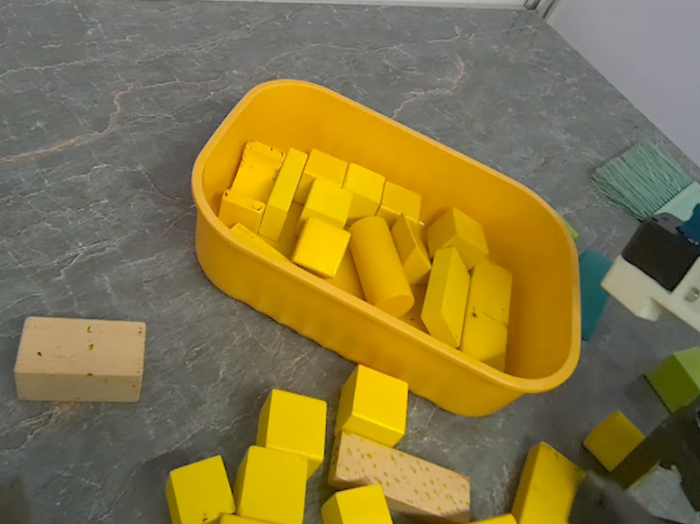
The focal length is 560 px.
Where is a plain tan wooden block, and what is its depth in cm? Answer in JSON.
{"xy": [81, 359], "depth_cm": 27.4}
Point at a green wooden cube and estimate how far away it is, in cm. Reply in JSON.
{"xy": [683, 377], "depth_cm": 38.4}
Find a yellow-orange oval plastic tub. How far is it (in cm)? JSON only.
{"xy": [290, 115], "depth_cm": 41.8}
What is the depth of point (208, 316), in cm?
34.3
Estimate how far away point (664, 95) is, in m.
0.681
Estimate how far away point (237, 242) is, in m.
0.302
